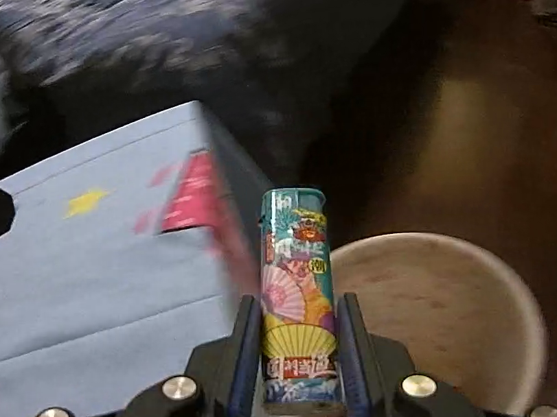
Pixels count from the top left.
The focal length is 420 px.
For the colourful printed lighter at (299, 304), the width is 21 millimeters.
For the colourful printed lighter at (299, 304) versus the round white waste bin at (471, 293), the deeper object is the round white waste bin.
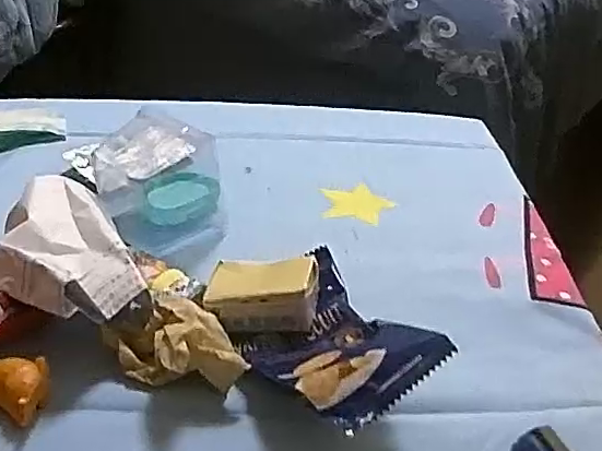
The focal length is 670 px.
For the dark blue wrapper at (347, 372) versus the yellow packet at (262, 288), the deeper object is the yellow packet.
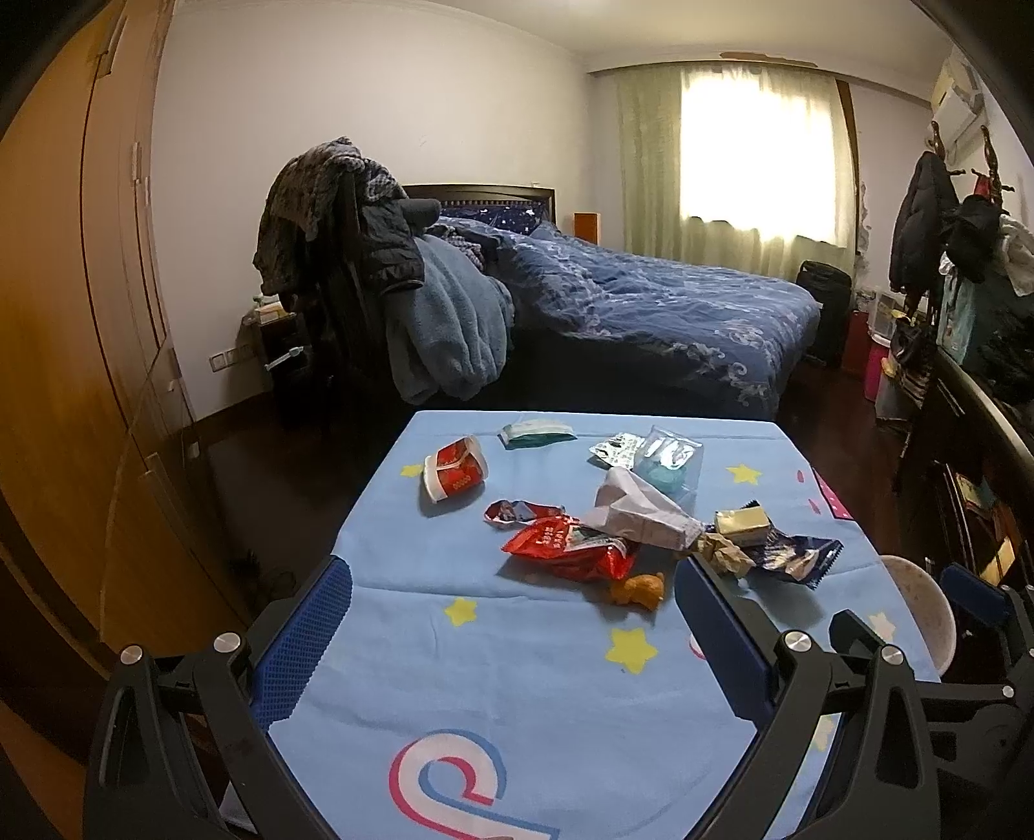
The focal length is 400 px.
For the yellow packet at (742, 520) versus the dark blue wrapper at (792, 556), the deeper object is the yellow packet.
